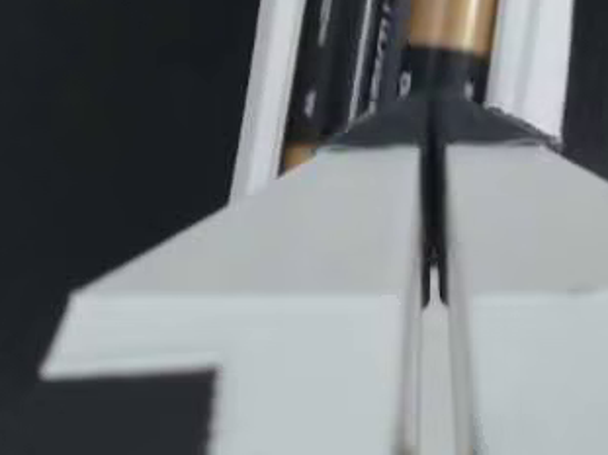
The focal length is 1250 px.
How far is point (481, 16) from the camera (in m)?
0.194
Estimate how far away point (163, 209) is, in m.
0.215
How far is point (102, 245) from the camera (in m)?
0.213
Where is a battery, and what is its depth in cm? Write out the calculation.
Location: (347, 16)
Edges: (297, 51), (382, 64)
Span in the image = sqrt((382 - 297)**2 + (64 - 51)**2) = 86 px
Physical span ~ 1.4 cm
Depth = focal length * physical span / span in the image = 1250 * 1.4 / 86 = 20.3 cm
